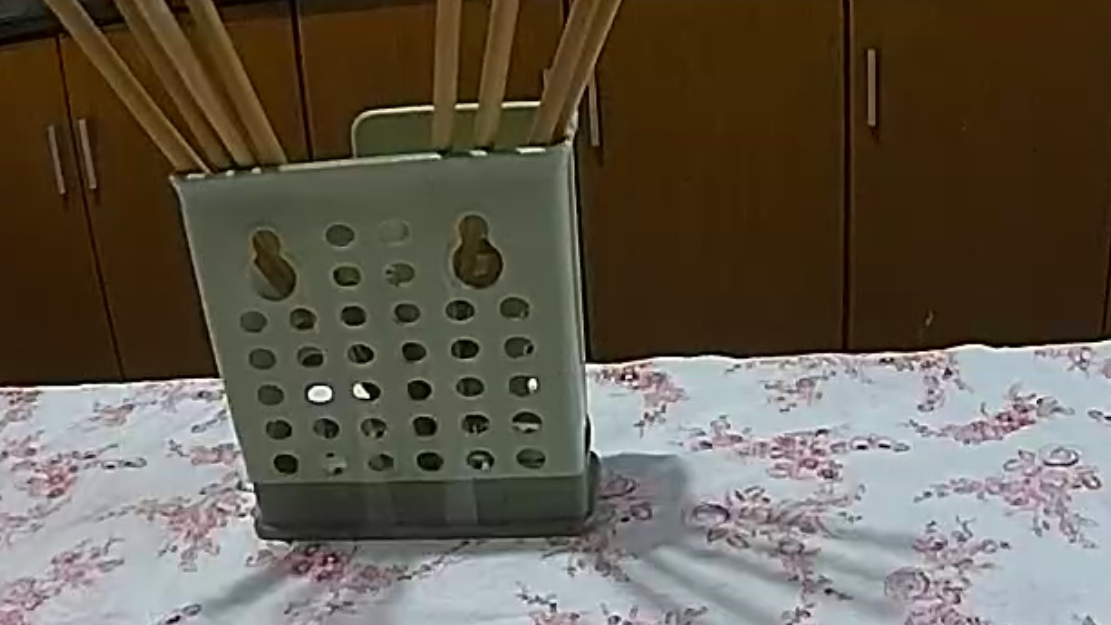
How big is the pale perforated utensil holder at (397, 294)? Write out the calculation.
Physical span ≈ 15.7 cm
Edges: (371, 110), (398, 533)
Span in the image = √((398 − 371)² + (533 − 110)²) = 424 px
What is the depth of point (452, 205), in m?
0.35
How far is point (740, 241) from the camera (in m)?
1.60
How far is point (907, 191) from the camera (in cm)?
156.5
